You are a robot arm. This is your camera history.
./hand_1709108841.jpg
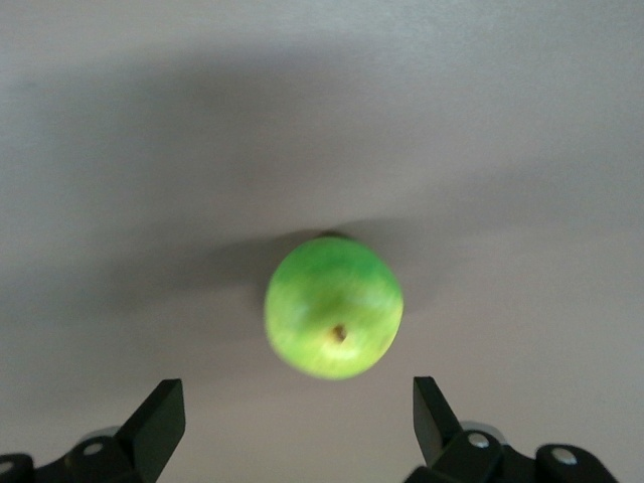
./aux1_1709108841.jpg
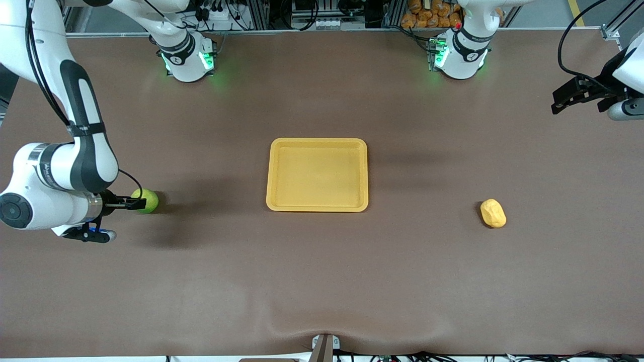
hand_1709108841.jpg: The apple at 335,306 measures 7.8 centimeters across.
